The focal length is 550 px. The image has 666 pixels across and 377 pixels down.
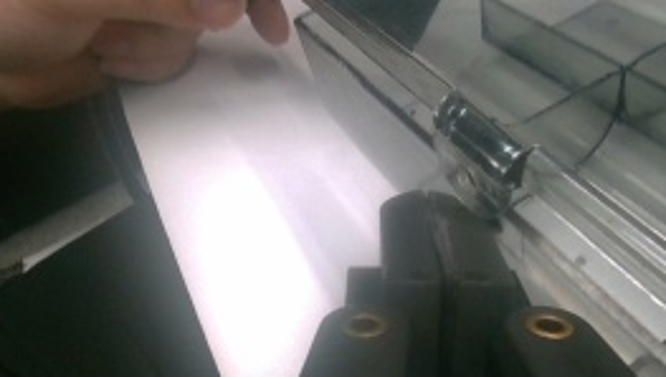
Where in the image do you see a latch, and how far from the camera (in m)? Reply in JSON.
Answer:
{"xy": [482, 160], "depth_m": 0.090}

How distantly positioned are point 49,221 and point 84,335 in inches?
41.07

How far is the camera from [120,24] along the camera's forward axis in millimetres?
213

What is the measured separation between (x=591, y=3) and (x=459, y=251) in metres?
0.16

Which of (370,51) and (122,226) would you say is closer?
(370,51)

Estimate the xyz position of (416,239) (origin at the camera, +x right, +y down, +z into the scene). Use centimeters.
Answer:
(1.4, 0.9, 9.2)

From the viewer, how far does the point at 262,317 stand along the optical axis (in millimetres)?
143

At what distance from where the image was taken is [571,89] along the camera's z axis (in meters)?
0.17

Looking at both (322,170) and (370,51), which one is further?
(322,170)

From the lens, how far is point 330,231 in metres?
0.16

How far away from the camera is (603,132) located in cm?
14.8

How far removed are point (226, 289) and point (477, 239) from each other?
0.279ft

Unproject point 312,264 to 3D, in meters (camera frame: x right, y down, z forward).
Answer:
(-0.005, 0.021, 0.151)

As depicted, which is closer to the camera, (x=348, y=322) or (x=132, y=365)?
(x=348, y=322)

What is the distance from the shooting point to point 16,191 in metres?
1.15

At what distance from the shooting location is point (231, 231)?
16.9 cm

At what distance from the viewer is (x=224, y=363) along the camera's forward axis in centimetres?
13.6
